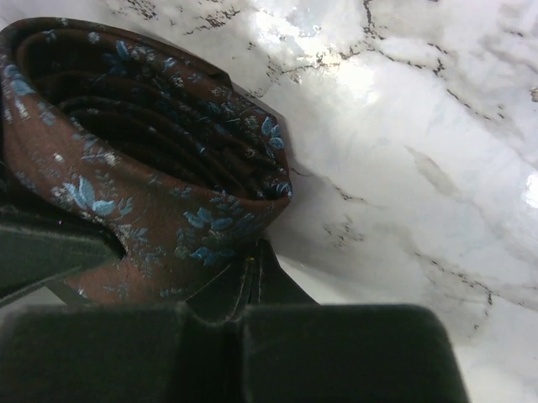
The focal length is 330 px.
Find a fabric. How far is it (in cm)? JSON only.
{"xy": [131, 134], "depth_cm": 11.4}
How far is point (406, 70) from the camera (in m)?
0.09
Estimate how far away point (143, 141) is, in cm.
11.5
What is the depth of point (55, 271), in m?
0.10
